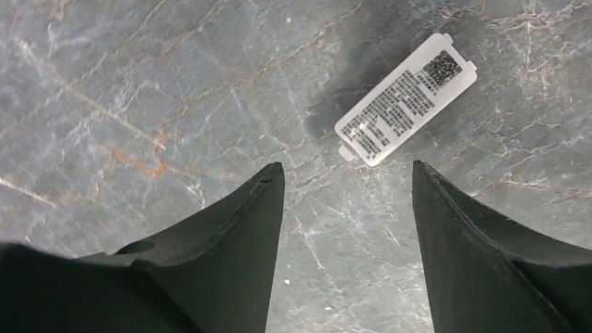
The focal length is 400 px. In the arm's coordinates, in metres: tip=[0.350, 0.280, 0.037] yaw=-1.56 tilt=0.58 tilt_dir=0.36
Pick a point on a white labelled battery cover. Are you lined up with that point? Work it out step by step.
White labelled battery cover: pixel (433, 75)
Where the gripper would land: (357, 153)
Offset right in the picture ~ 0.028 m
Offset up in the picture ~ 0.033 m
Picture right, in the arm's axes = (cos(yaw), sin(yaw)) = (cos(-1.56), sin(-1.56)) = (0.011, -1.000)
Picture up, in the arm's axes = (-sin(yaw), cos(yaw)) = (1.000, 0.011)
Move = offset right * picture right + offset up * picture up = 0.028 * (0.011, -1.000) + 0.033 * (1.000, 0.011) = (0.033, -0.028) m
Target = tip + move = (0.350, 0.280) + (0.033, -0.028) = (0.383, 0.252) m
Distance to move = sqrt(0.033**2 + (-0.028)**2) = 0.043 m
Lined up (within 0.02 m)? 0.043 >= 0.02, so no
